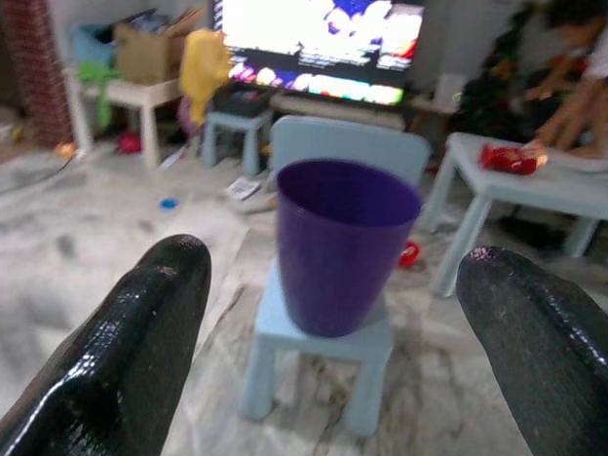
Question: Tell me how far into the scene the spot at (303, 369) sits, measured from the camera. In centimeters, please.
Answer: 111.9

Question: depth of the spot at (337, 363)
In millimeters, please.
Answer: 1149

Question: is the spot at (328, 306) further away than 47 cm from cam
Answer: yes

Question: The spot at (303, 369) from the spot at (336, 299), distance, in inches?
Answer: 16.8

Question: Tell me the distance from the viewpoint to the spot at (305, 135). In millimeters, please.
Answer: 940

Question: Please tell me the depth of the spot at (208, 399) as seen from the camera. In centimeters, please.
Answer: 101.2

